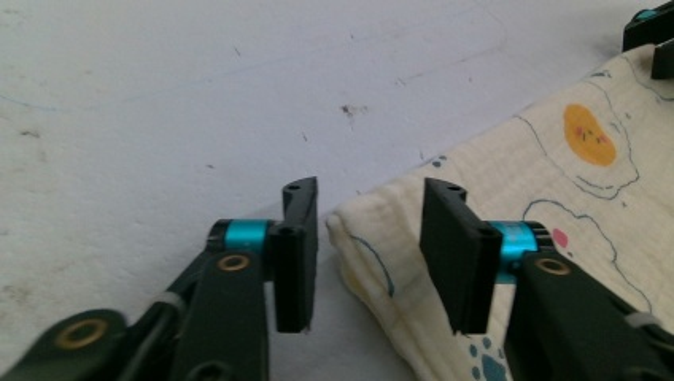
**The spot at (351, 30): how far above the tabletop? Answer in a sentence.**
It's 0.0 cm up.

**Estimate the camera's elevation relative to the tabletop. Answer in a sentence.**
It's 10.7 cm up.

